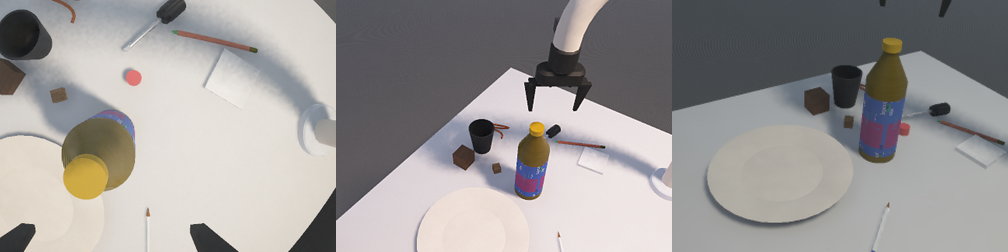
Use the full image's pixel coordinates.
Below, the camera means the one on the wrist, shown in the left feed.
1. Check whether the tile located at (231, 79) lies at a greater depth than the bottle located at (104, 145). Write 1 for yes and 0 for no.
1
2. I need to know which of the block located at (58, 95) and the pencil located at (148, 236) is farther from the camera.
pencil
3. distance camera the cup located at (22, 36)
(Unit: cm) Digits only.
33.3
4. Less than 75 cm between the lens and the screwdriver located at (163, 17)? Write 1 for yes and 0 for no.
1
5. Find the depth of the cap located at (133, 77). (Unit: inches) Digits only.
14.3
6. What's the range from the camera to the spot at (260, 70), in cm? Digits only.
40.3
